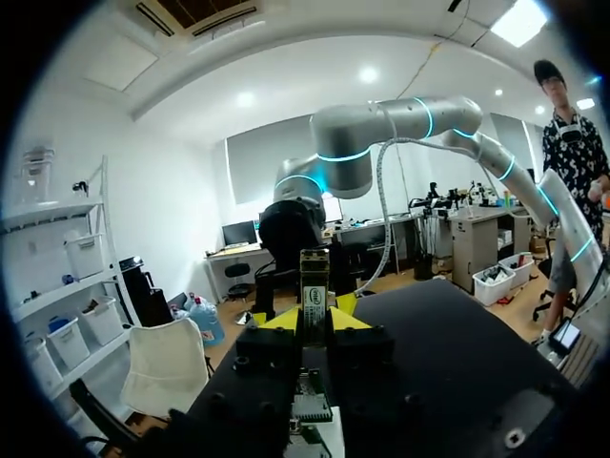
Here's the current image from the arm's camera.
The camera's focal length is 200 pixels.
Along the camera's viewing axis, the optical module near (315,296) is 108 mm out.
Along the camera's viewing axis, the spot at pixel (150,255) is 1620 mm out.
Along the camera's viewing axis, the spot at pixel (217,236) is 3011 mm out.
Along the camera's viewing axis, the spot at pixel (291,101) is 2314 mm out.
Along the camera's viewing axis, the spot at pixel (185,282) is 2089 mm out.
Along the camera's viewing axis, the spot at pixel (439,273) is 2123 mm out.
